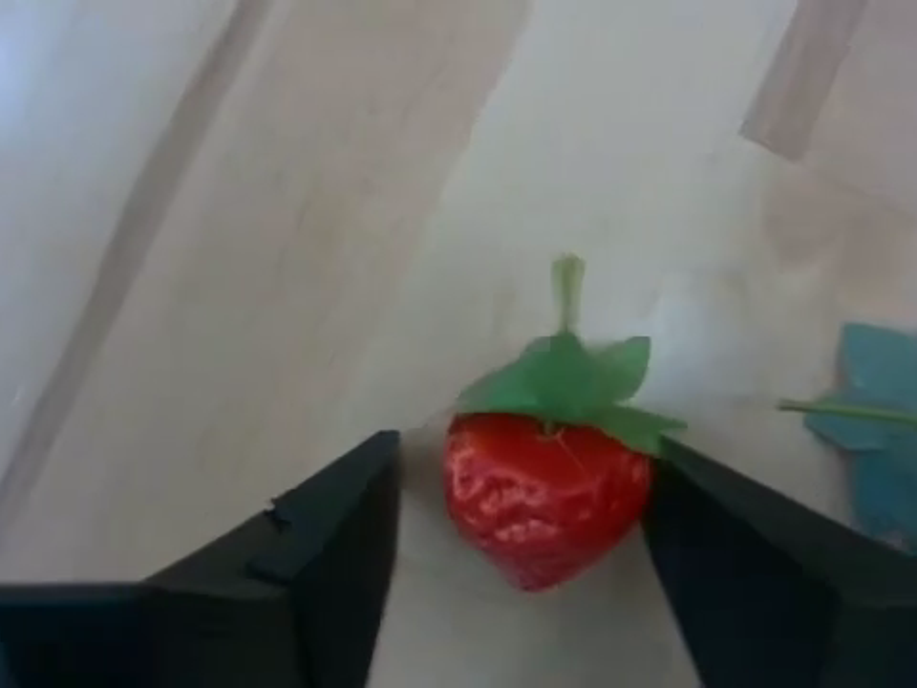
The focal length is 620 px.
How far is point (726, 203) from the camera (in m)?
0.122
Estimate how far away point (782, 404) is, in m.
0.117
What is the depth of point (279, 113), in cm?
13.3
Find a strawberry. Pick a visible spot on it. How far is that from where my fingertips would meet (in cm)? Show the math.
Where the fingertips would meet: pixel (521, 458), depth ≈ 11.0 cm
Strawberry: pixel (549, 446), depth ≈ 9.0 cm
Ahead = object depth - fingertip depth = 9.0 - 11.0 = -2.0 cm
Right of the fingertips ≈ 0.2 cm
Down from the fingertips ≈ -0.5 cm
Total distance = √(ahead² + right² + down²) = √((-2.0)² + 0.2² + (-0.5)²) = 2.1 cm
